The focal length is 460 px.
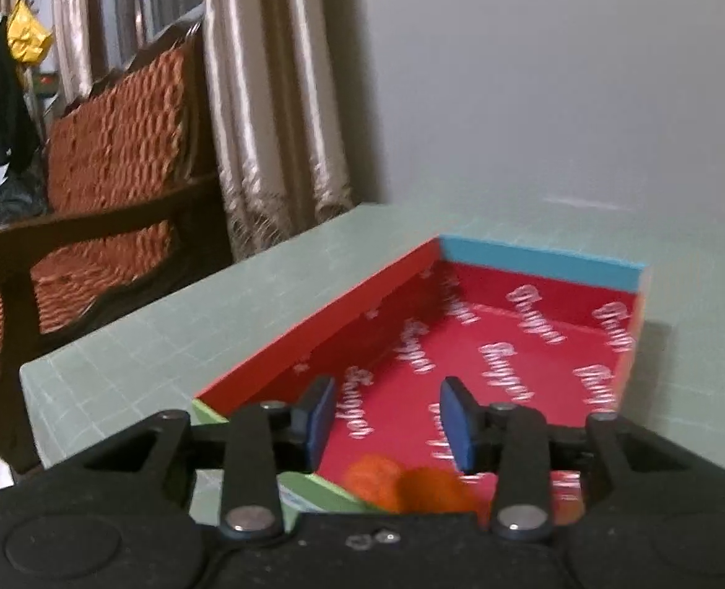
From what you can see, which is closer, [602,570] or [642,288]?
[602,570]

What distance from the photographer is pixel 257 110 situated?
67.1cm

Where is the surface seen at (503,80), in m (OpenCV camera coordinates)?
(0.185, -0.285, 0.548)

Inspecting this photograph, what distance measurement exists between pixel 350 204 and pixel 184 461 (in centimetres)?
70.3

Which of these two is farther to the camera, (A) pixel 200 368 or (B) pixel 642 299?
(A) pixel 200 368

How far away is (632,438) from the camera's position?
0.249 feet

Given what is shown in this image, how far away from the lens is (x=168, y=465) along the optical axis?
71 mm

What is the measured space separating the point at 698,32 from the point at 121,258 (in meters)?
1.25

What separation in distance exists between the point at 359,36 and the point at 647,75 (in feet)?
1.49

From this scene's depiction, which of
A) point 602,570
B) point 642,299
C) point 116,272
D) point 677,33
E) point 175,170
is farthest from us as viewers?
point 116,272

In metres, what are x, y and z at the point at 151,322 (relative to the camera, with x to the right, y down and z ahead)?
(-0.208, 0.029, 0.424)

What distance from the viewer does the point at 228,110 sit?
686 millimetres

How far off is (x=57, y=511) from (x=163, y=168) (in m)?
0.92

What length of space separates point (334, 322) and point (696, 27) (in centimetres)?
50.5

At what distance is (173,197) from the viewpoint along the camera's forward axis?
74.3 cm

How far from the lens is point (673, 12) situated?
1.183 feet

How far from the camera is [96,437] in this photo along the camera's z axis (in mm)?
268

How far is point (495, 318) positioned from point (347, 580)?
32.1cm

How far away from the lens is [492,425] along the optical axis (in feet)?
0.31

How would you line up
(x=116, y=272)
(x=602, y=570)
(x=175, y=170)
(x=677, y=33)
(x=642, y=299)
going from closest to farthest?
(x=602, y=570)
(x=642, y=299)
(x=677, y=33)
(x=175, y=170)
(x=116, y=272)

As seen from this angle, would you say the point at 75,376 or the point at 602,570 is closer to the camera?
the point at 602,570

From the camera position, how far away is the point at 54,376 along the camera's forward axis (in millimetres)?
347

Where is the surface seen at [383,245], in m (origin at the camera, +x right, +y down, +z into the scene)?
(0.024, -0.057, 0.537)
